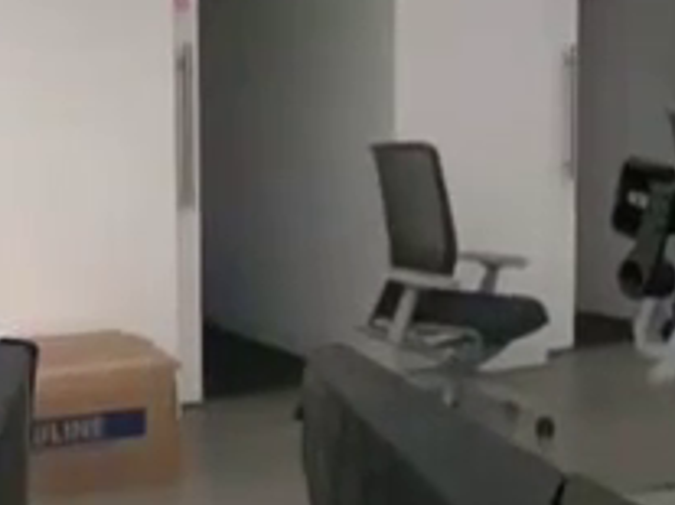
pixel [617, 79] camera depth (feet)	15
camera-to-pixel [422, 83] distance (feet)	14
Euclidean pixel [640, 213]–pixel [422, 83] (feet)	11
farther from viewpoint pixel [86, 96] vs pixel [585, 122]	pixel [585, 122]
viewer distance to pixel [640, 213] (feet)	3
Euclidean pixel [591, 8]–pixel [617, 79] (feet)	1
